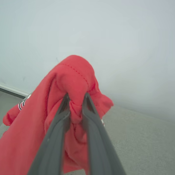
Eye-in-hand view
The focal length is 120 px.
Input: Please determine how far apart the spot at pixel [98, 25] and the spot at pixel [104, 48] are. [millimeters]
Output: 74 millimeters
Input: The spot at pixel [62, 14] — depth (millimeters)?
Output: 367 millimeters
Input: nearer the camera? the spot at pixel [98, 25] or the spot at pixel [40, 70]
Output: the spot at pixel [98, 25]
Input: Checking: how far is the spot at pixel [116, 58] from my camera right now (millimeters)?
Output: 424 millimeters
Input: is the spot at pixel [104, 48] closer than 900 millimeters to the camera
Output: yep
